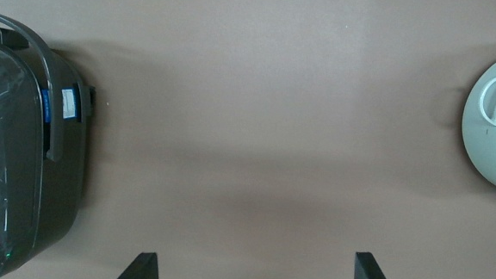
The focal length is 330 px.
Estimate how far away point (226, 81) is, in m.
0.58
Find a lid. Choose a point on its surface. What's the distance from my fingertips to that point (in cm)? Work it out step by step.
Where the fingertips would meet: at (257, 260), depth ≈ 16.4 cm
Lid: at (21, 149), depth ≈ 44.4 cm
Ahead = object depth - fingertip depth = 44.4 - 16.4 = 28.0 cm
Right of the fingertips ≈ -33.4 cm
Down from the fingertips ≈ -4.1 cm
Total distance = √(ahead² + right² + down²) = √(28.0² + (-33.4)² + (-4.1)²) = 43.8 cm
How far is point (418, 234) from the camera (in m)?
0.61
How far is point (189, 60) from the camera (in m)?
0.58
